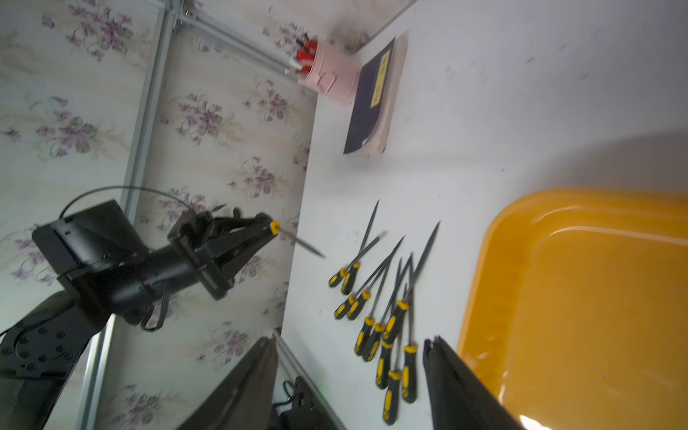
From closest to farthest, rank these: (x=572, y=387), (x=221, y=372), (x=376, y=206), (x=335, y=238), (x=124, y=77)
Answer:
(x=572, y=387)
(x=376, y=206)
(x=335, y=238)
(x=124, y=77)
(x=221, y=372)

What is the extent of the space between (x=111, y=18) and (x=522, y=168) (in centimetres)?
86.1

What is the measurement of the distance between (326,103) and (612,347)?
0.676 meters

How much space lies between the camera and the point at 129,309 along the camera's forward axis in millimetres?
290

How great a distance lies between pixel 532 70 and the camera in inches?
10.01

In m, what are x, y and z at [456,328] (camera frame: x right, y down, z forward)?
(0.128, 0.123, 0.277)

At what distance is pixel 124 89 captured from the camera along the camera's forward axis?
56.6 centimetres

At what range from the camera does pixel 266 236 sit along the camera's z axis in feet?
1.039

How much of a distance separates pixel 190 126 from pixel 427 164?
0.614 meters

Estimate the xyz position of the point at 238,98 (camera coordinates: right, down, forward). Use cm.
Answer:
(-30.2, -30.7, 68.6)

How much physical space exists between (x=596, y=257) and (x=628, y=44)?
16.6 centimetres

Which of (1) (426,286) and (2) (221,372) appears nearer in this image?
(1) (426,286)

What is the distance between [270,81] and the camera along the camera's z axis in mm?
724

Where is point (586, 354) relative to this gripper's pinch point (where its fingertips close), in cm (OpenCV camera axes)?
(18.9, 5.2, 9.3)

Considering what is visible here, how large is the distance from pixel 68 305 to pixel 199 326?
46.3 centimetres

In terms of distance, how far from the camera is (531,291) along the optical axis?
0.729 ft

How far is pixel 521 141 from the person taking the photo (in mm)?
252

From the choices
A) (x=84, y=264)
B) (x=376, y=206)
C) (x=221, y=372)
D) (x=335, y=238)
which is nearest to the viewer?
(x=84, y=264)

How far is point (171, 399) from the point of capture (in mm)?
625

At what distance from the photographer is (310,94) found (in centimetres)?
78.4

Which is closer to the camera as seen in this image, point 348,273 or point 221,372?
point 348,273

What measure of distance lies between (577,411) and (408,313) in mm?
175

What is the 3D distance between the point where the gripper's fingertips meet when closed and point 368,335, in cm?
32.2

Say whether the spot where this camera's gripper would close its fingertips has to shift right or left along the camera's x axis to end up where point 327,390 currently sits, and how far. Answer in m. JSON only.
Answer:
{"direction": "left", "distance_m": 0.035}

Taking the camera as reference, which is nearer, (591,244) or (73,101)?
(591,244)

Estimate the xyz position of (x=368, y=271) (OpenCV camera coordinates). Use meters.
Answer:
(0.041, 0.092, 0.416)

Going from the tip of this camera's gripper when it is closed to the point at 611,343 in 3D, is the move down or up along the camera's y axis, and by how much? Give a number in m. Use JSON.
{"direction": "down", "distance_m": 0.040}
